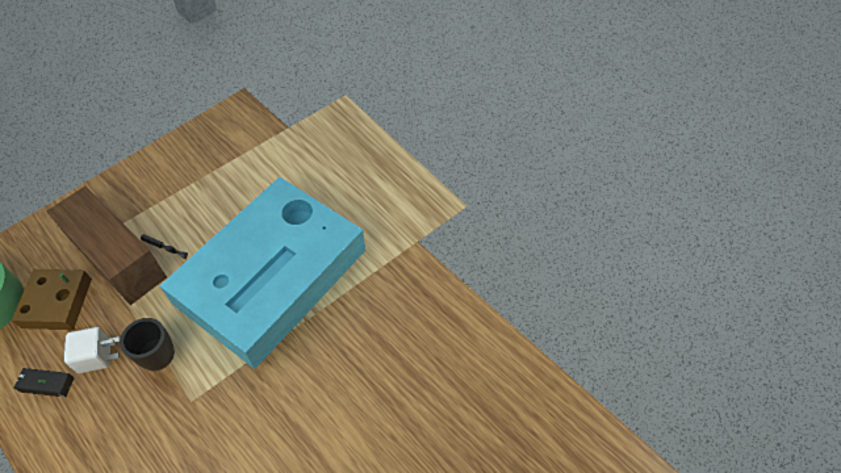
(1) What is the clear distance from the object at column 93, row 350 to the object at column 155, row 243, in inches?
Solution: 5.2
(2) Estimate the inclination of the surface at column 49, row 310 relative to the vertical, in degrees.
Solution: 90
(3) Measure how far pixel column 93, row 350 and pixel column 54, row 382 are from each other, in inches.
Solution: 2.5
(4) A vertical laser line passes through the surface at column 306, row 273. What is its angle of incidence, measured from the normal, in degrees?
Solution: 1
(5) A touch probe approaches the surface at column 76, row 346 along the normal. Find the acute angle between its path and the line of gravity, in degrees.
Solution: 0
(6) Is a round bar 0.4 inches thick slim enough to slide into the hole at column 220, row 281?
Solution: Yes.
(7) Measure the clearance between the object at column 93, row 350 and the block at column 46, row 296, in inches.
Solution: 1.0
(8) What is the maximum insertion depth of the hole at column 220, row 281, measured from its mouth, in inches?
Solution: 0.3
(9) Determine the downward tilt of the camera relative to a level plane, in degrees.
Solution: 57
